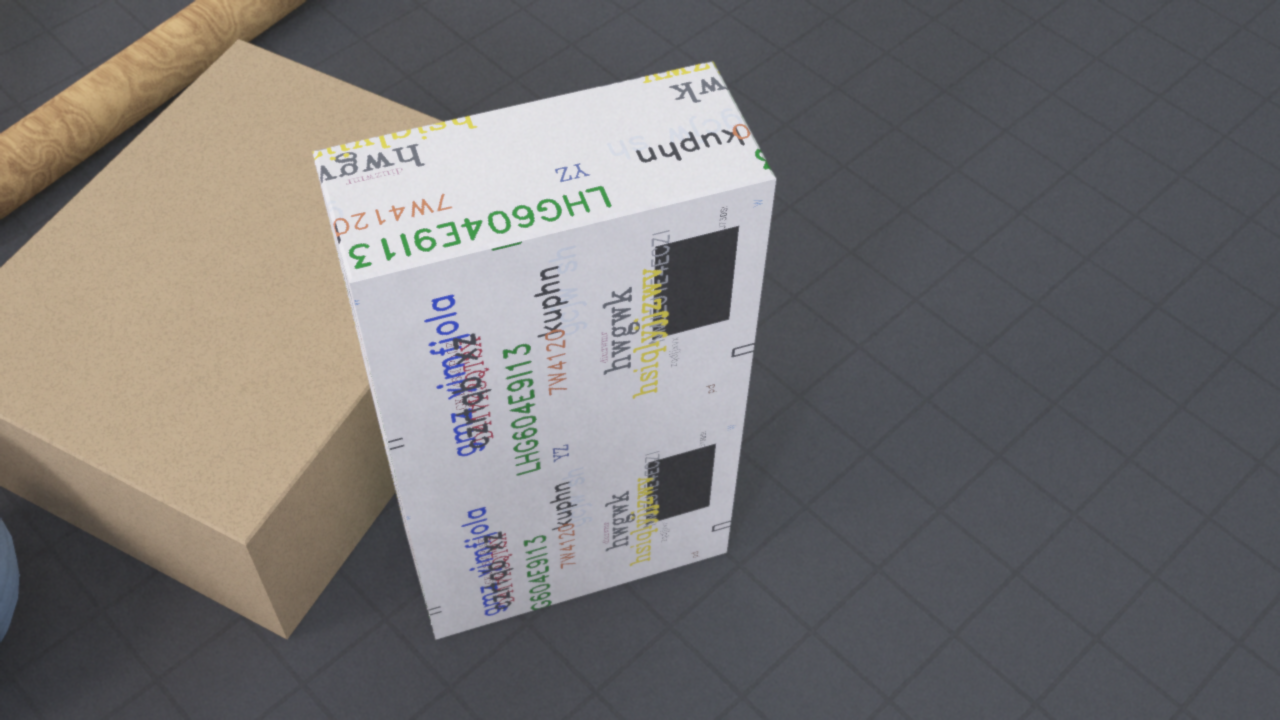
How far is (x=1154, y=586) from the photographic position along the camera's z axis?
1.483 feet

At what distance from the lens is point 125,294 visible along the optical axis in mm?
437

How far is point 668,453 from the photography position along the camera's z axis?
15.53 inches

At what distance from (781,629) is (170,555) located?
18.9 cm

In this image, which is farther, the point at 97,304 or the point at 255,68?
the point at 255,68

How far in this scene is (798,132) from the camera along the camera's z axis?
569 mm

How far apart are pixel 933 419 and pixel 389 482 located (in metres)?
0.186

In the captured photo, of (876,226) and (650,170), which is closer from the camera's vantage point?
(650,170)

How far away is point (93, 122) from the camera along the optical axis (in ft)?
1.772

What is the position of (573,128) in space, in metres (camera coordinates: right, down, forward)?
(-0.015, -0.053, 0.322)

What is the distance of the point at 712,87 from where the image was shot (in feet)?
1.085

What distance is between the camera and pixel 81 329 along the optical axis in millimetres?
429

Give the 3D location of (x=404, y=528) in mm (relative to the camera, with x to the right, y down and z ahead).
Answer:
(-77, 55, 461)

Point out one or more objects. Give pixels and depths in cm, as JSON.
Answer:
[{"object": "box", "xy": [558, 333], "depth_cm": 33.4}]

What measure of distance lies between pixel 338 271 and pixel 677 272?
15.4 cm

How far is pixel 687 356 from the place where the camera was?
35.9 cm

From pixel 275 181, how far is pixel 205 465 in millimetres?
110
